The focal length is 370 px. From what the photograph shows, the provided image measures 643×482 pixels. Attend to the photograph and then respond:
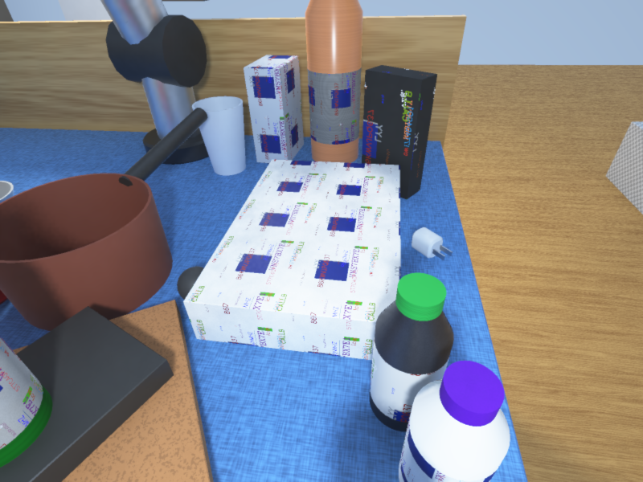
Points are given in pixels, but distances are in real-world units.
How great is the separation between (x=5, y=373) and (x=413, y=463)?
0.255m

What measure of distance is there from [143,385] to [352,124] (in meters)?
0.504

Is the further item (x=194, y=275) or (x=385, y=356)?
(x=194, y=275)

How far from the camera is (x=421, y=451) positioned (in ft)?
0.686

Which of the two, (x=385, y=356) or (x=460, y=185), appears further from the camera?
(x=460, y=185)

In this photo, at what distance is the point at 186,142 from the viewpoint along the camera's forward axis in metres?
0.684

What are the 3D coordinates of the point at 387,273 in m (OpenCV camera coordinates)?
(0.063, 0.031, 0.357)

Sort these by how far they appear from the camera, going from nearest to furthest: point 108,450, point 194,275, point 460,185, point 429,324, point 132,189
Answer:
1. point 429,324
2. point 108,450
3. point 194,275
4. point 132,189
5. point 460,185

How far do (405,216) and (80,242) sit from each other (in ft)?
1.447

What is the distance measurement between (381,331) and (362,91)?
593mm

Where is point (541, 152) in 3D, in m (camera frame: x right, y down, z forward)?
(1.369, -0.553, 2.313)

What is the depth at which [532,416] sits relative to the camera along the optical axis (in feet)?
3.278

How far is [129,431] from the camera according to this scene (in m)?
0.276

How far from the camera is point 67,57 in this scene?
0.774m

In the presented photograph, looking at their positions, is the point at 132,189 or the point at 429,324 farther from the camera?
the point at 132,189

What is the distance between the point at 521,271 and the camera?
4.777ft

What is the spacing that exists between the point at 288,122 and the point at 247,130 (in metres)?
0.199

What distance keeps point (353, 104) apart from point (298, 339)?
425 mm

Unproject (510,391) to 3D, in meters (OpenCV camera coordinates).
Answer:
(0.539, 0.429, 1.058)

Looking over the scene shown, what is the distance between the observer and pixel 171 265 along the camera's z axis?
455 mm

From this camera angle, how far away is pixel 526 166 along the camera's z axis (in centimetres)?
216.3

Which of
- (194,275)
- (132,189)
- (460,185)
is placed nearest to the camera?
(194,275)

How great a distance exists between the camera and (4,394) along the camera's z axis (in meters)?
0.226
